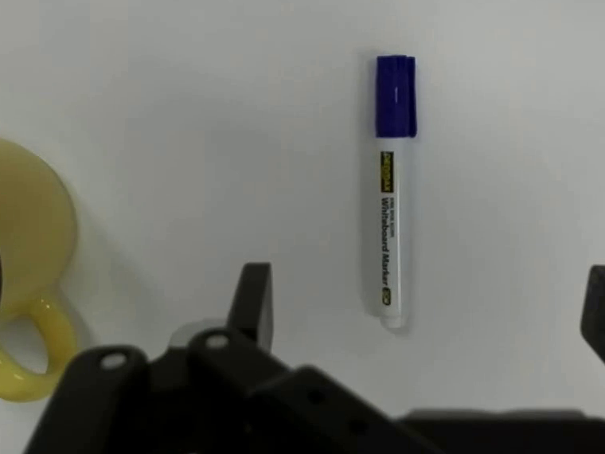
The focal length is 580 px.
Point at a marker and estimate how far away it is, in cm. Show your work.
Location: (395, 67)
Edge pixels: (393, 328), (397, 56)
Size in the image = sqrt((397 - 393)^2 + (328 - 56)^2) = 272 px
Physical size ≈ 13.1 cm
Distance from the camera = focal length * physical size / size in the image = 580 * 13.1 / 272 = 27.9 cm
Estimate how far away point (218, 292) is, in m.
0.298
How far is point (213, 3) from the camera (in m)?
0.271
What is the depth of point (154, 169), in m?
0.285
